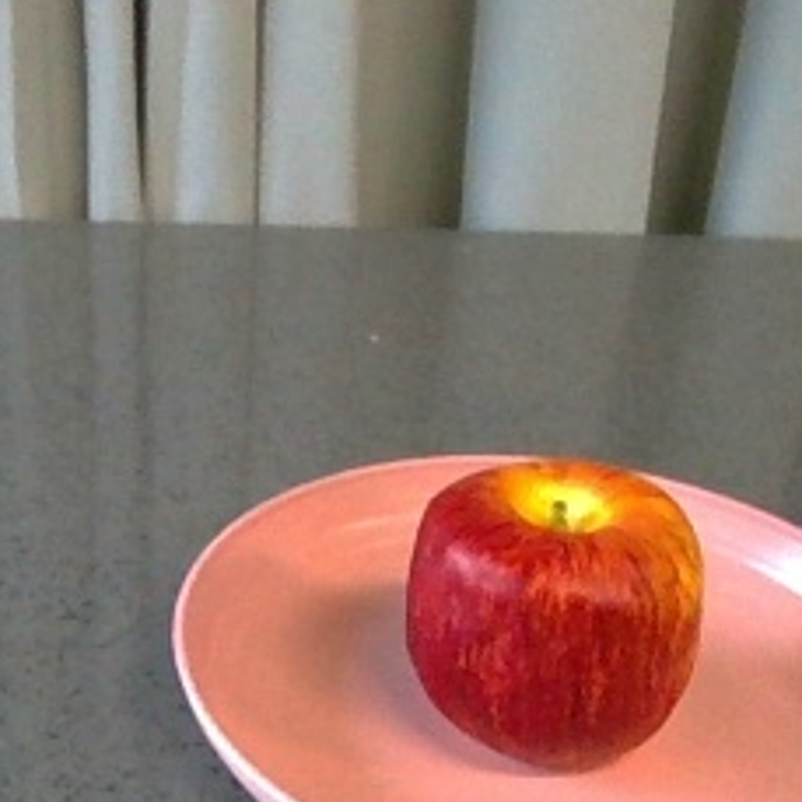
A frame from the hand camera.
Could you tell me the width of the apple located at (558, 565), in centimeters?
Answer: Best guess: 6.5 cm.
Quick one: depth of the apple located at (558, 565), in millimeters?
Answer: About 304 mm from the camera.
